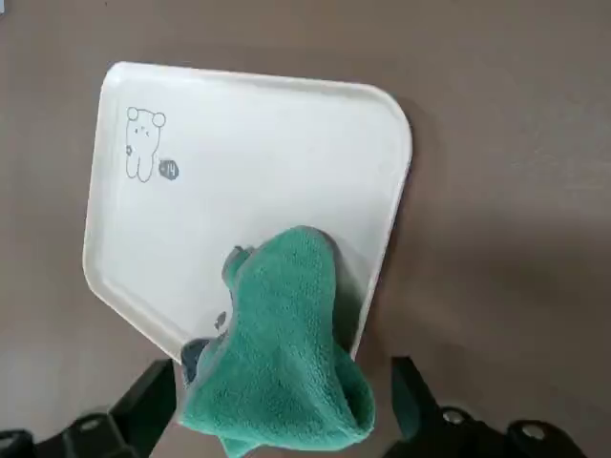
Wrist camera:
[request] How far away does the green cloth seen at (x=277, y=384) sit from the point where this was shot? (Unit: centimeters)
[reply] Maybe 18.4 cm.
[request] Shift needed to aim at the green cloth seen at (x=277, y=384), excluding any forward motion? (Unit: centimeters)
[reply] 0.6 cm to the left and 2.5 cm down.
